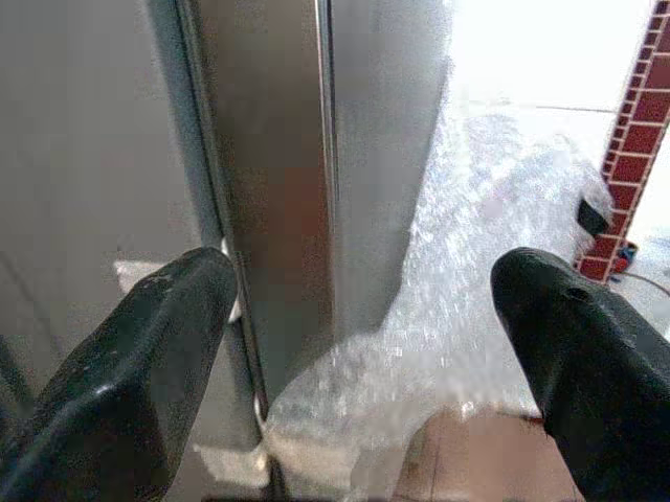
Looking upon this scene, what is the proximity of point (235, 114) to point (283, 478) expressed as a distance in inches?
8.26

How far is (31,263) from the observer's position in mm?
222

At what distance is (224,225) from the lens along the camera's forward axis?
0.575 ft

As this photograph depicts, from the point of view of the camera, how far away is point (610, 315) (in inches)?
2.62

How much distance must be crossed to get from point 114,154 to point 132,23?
0.053 metres

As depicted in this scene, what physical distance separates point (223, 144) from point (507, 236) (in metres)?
0.155

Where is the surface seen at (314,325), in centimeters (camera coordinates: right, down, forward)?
(-1.0, 3.2, 18.3)

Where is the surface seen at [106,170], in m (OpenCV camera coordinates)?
(-0.098, -0.034, 0.178)

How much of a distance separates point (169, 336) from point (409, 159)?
0.194m

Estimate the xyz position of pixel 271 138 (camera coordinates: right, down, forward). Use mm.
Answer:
(-23, -40, 149)

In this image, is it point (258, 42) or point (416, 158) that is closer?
point (258, 42)

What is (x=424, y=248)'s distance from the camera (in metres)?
0.216

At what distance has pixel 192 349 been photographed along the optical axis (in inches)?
3.02

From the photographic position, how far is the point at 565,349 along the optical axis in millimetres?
72

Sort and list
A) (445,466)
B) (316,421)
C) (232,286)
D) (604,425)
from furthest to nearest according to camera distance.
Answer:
1. (445,466)
2. (316,421)
3. (232,286)
4. (604,425)

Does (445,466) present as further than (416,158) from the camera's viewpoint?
Yes

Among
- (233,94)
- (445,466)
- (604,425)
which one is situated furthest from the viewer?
(445,466)

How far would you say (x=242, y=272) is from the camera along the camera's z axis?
0.607ft

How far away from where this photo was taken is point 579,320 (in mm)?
69

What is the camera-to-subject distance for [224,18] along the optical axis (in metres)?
0.132

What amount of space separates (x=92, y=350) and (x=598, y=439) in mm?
77

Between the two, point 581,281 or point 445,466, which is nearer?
point 581,281
